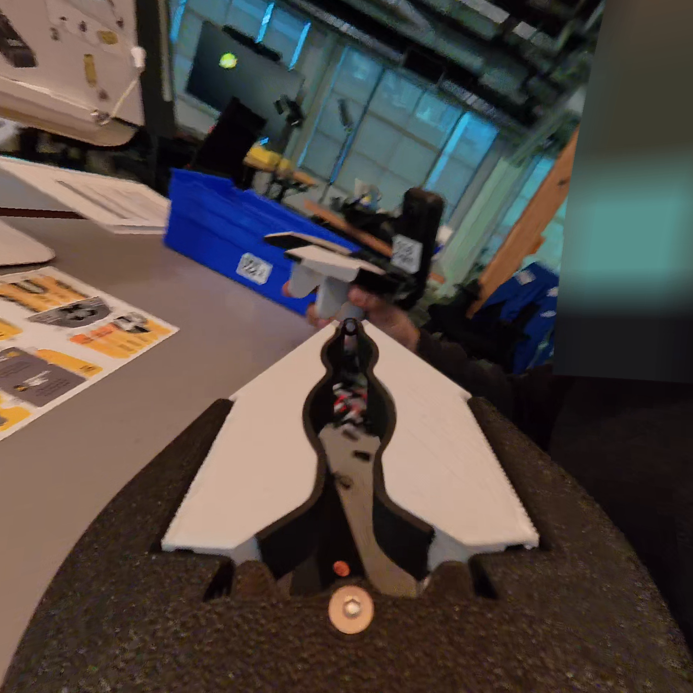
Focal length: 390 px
**Question:** Is the counter located at (103, 461) in excess of 100 mm from the lens? True or false?
**Answer:** True.

**Question:** How far back from the lens is point (564, 23)?
**Answer:** Around 3680 mm.

**Question:** Can you tell how much farther the camera is from point (125, 169) than from point (246, 200)?
**Answer:** Around 1453 mm.

**Question:** What distance is there between point (60, 113) and the counter located at (103, 461)?
**Answer:** Around 260 mm.

**Question:** depth of point (86, 53)
**Answer:** Around 321 mm.

**Question:** How much farther off is point (60, 113) than point (510, 519)?
**Answer:** Around 230 mm.

